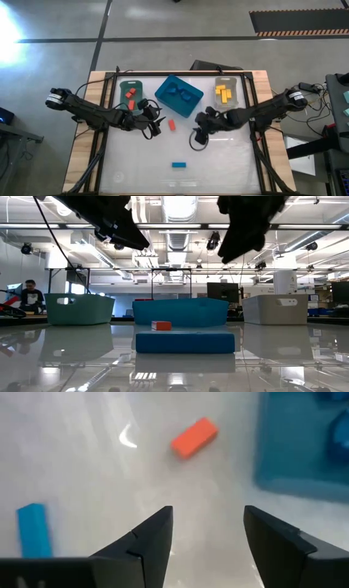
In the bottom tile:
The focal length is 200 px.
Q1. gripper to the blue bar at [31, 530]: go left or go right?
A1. left

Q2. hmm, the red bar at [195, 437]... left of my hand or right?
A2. left

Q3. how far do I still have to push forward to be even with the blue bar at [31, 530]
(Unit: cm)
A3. 9.1 centimetres

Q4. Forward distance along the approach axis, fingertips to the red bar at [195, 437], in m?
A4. 0.165 metres

